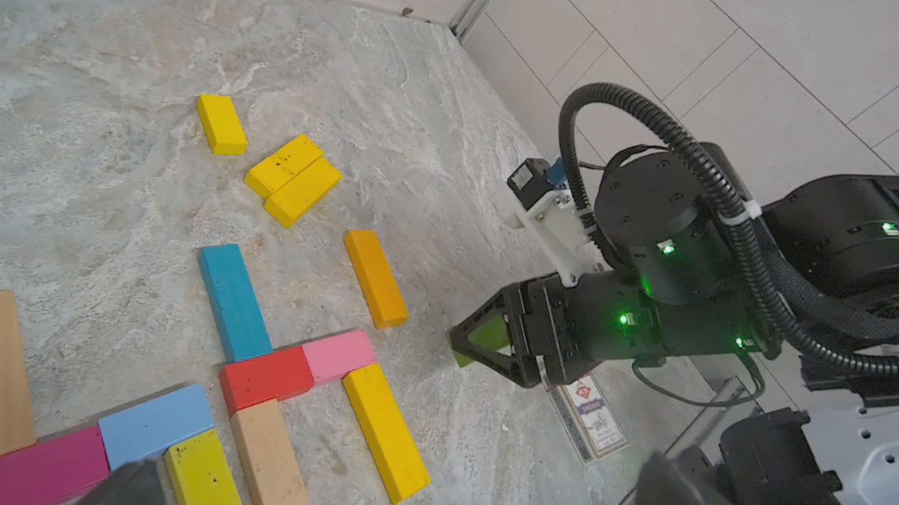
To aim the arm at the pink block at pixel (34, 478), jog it 0.186 meters left and 0.151 meters down.
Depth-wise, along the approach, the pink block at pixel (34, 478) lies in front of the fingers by 0.107 meters.
